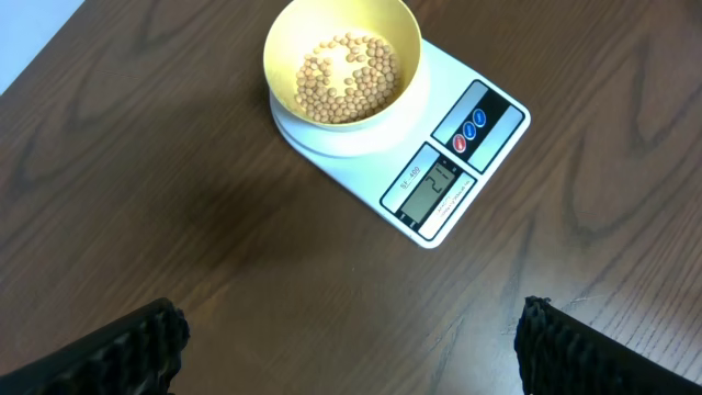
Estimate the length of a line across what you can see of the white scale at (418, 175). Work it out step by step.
True size ≈ 14.9 cm
Edge pixels: (343, 185), (444, 53)
Size in pixels = √((444 − 343)² + (185 − 53)²) = 166 px
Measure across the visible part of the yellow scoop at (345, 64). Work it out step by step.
True size ≈ 11.7 cm
Edge pixels: (264, 64), (418, 64)
Size in pixels = 418 − 264 = 154 px
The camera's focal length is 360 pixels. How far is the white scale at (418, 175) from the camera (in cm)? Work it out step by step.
Distance = focal length × true size ÷ size in pixels = 360 × 14.9 ÷ 166 = 32.3 cm
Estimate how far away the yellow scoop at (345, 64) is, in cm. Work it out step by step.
Distance = focal length × true size ÷ size in pixels = 360 × 11.7 ÷ 154 = 27.4 cm
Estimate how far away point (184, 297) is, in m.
0.322
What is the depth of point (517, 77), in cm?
33.1
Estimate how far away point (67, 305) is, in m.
0.333
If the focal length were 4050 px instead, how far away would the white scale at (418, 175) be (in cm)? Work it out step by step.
Distance = focal length × true size ÷ size in pixels = 4050 × 14.9 ÷ 166 = 363.5 cm
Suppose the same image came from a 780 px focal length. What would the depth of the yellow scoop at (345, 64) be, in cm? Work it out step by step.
Distance = focal length × true size ÷ size in pixels = 780 × 11.7 ÷ 154 = 59.3 cm
